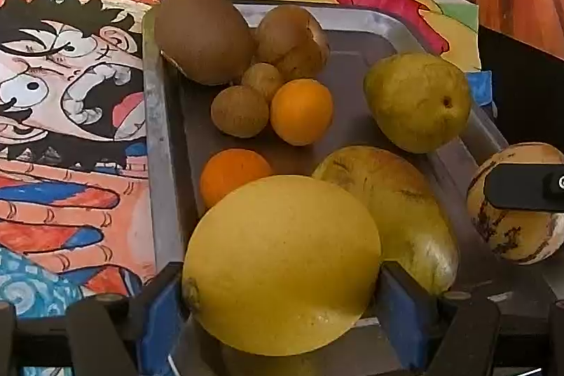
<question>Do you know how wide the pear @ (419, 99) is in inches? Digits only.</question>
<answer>2.1</answer>
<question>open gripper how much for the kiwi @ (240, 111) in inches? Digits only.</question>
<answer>1.2</answer>
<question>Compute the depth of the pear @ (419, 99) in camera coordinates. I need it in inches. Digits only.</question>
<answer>10.1</answer>
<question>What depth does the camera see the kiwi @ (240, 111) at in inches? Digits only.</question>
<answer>10.3</answer>
